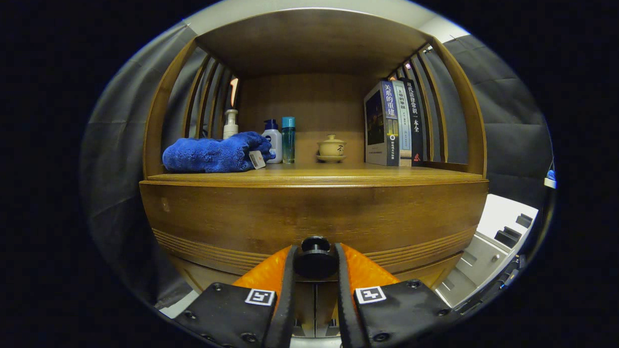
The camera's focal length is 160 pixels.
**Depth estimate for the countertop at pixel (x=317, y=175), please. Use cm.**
18.3 cm

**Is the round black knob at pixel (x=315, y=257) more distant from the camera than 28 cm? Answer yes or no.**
no

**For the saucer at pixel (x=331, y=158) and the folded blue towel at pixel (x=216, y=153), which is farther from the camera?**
the saucer

